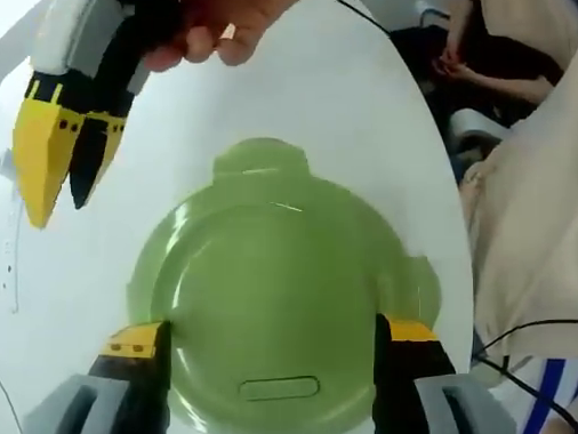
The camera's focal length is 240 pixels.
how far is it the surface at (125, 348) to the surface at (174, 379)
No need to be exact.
Approx. 4 centimeters
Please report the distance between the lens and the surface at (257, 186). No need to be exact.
Approx. 12 centimeters
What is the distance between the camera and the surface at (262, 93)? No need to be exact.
Approx. 23 centimeters
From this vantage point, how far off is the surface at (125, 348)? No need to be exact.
Approx. 7 centimeters
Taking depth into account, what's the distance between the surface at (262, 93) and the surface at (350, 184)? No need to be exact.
Approx. 13 centimeters
